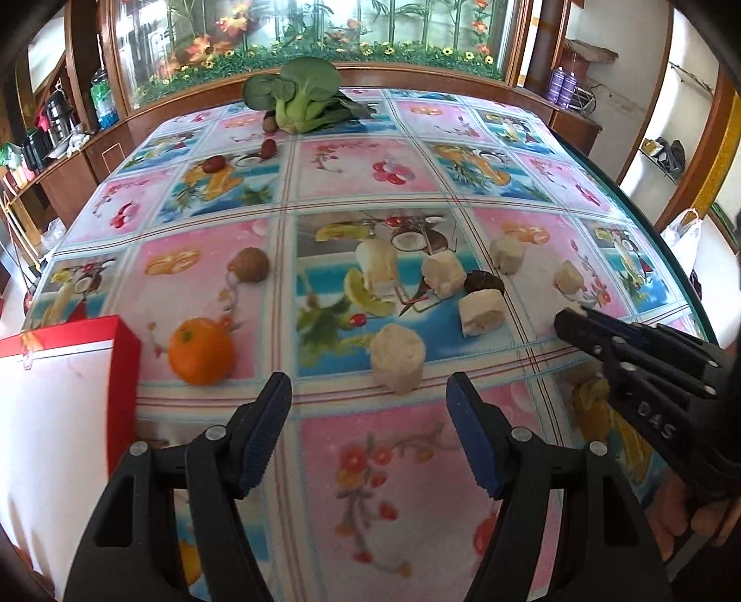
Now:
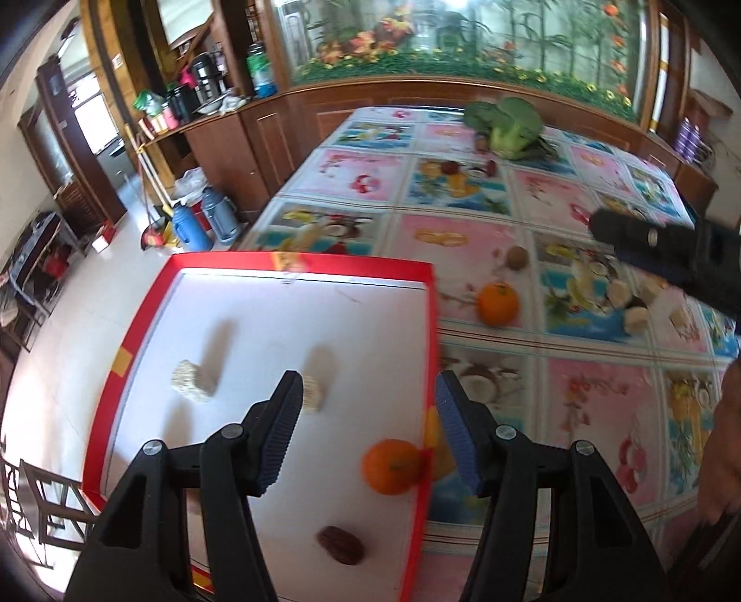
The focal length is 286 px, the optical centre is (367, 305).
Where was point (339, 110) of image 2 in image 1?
hidden
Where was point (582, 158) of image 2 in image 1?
[412, 111]
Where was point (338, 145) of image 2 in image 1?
[121, 173]
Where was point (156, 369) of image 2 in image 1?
out of view
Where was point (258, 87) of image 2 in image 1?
[101, 118]
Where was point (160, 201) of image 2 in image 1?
[32, 260]
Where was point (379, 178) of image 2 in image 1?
[141, 202]
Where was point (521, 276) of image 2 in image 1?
[261, 289]
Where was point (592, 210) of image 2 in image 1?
[411, 164]
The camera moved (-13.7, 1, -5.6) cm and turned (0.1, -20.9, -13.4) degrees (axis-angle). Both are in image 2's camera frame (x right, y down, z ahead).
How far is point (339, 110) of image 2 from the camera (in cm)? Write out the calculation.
Match in image 1: hidden, so can't triangulate
Depth by eye ≈ 107.8 cm
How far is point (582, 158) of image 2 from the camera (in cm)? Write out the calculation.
Match in image 1: (412, 111)
Lens distortion: too large to triangulate
Depth by eye ≈ 35.7 cm
